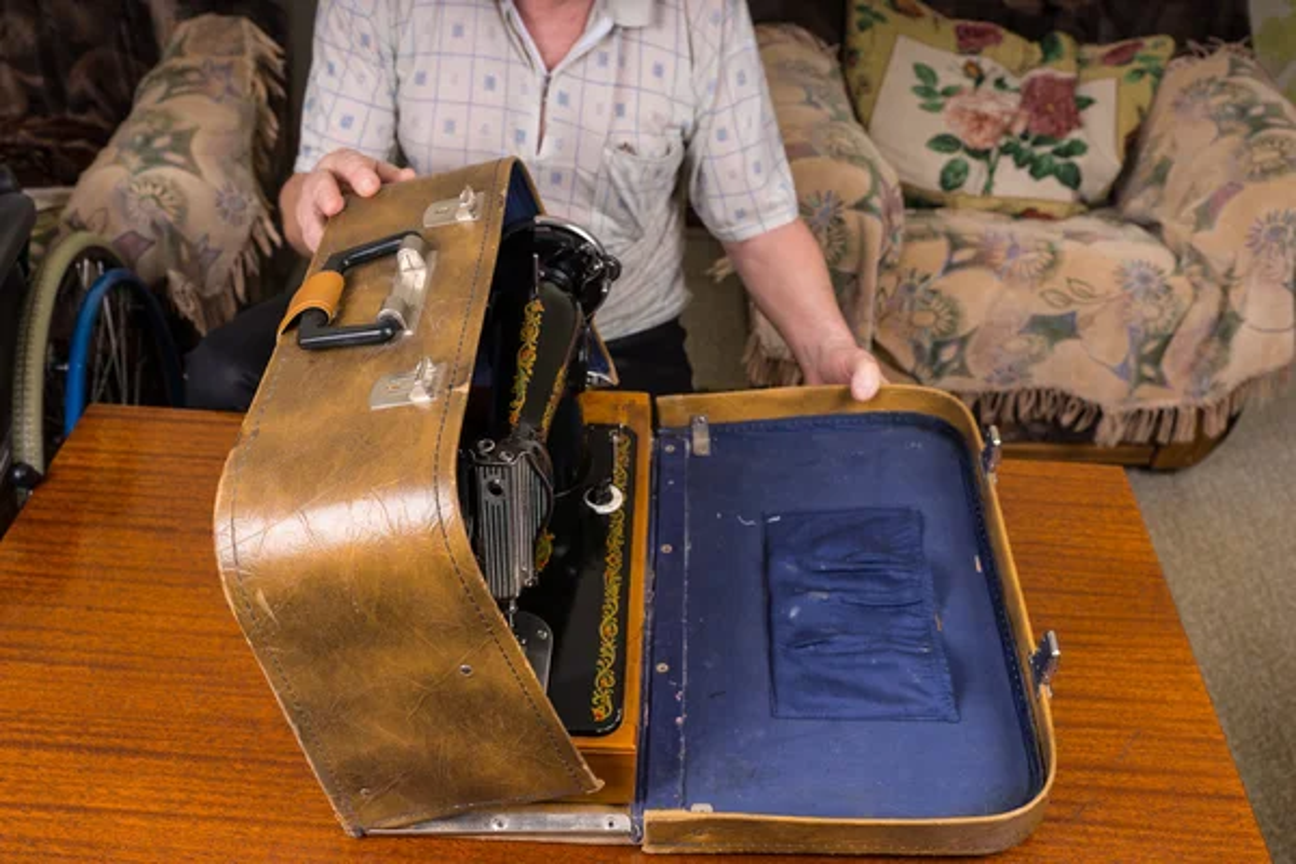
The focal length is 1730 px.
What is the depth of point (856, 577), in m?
1.358
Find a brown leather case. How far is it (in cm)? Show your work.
Location: (428, 608)
Edge pixels: (247, 420), (1005, 847)
Span in pixels = sqrt((1005 - 247)^2 + (847 - 420)^2) = 870 px
Real span ≈ 58.0 cm
Distance = focal length * real span / span in pixels = 1730 * 58.0 / 870 = 115.3 cm
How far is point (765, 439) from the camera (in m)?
1.487
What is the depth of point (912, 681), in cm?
128.9
